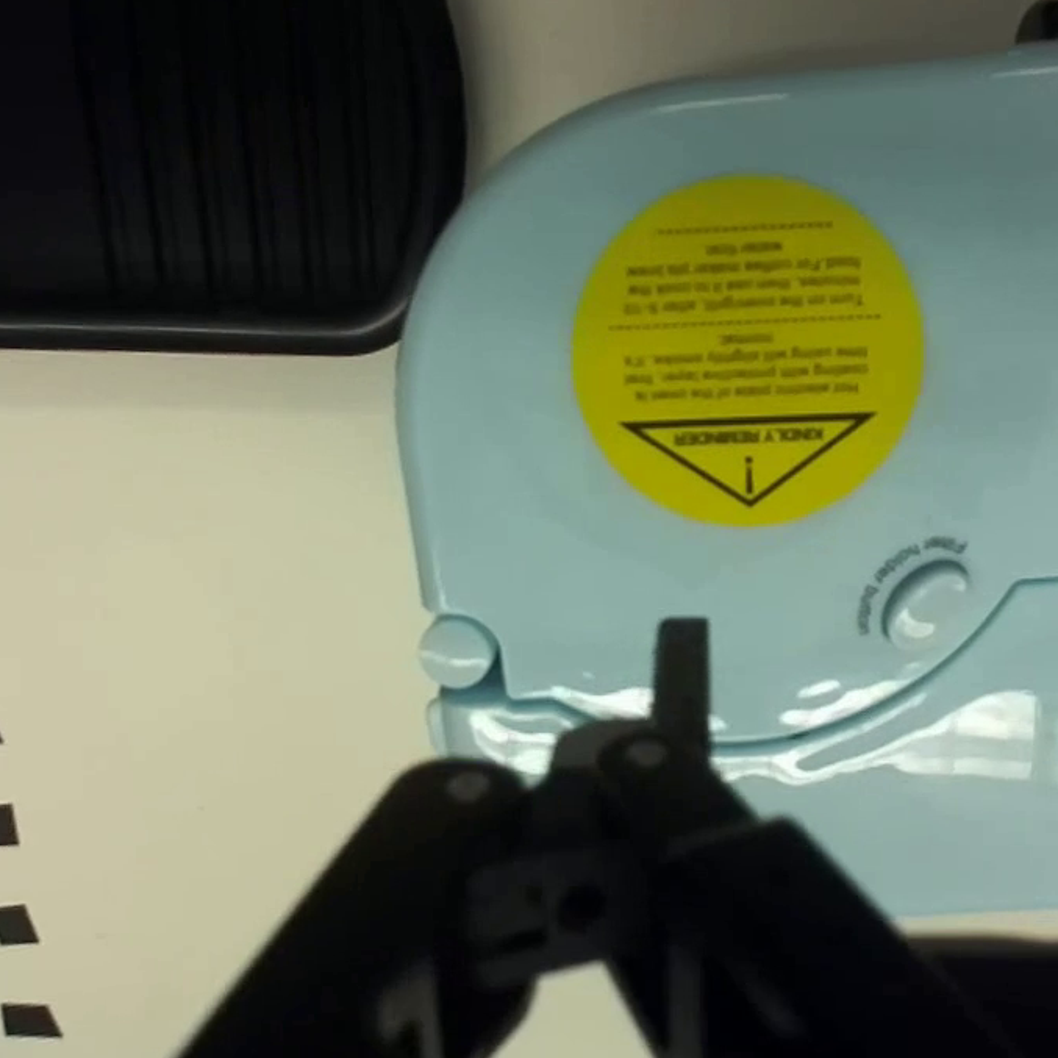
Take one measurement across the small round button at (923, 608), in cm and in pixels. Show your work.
Actual size: about 1.9 cm
Edge pixels: (908, 648), (942, 561)
Apparent size = sqrt((942 - 908)^2 + (648 - 561)^2) = 93 px
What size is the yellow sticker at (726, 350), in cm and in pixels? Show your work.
Actual size: about 6.5 cm
Edge pixels: (572, 350), (922, 350)
Apparent size = 922 - 572 = 350 px
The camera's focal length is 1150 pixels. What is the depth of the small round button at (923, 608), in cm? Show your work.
Depth = focal length * actual size / apparent size = 1150 * 1.9 / 93 = 23.5 cm
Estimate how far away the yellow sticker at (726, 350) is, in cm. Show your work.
Depth = focal length * actual size / apparent size = 1150 * 6.5 / 350 = 21.4 cm
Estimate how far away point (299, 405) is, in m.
0.434
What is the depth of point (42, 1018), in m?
0.529
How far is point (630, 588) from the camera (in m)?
0.229
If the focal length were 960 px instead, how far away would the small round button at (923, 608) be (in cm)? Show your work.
Depth = focal length * actual size / apparent size = 960 * 1.9 / 93 = 19.6 cm
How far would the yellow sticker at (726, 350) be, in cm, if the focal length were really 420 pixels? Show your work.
Depth = focal length * actual size / apparent size = 420 * 6.5 / 350 = 7.8 cm
